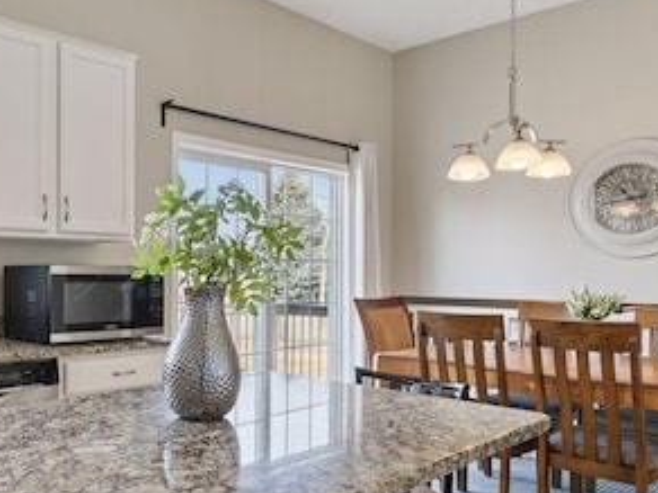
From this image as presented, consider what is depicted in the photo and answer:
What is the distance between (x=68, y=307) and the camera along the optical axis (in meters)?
2.71

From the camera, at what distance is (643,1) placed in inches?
194

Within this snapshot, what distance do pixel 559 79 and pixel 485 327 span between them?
8.47 ft

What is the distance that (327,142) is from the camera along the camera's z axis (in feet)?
16.7

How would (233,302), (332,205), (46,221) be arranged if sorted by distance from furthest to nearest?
(332,205) > (46,221) > (233,302)

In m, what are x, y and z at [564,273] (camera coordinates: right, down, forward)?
(1.55, 0.20, 5.12)

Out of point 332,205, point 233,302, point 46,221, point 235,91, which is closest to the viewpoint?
point 233,302

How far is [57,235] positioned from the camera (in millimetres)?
2881

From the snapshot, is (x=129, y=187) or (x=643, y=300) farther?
(x=643, y=300)

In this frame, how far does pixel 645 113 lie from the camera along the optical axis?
16.1 ft

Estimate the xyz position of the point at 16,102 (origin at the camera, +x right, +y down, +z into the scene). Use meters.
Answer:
(-1.33, -0.62, 2.71)

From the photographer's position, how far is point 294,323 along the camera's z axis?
4853mm

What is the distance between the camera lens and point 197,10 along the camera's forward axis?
4059 millimetres

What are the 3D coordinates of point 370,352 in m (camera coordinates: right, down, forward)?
(0.22, 0.65, 4.25)

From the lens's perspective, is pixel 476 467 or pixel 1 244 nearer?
pixel 1 244

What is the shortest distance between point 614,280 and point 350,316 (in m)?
1.75

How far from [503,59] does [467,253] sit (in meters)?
1.44

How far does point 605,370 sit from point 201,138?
2417 mm

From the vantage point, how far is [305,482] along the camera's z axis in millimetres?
1055

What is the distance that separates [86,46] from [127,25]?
68 centimetres

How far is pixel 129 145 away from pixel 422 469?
250 centimetres

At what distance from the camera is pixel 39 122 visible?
280 centimetres
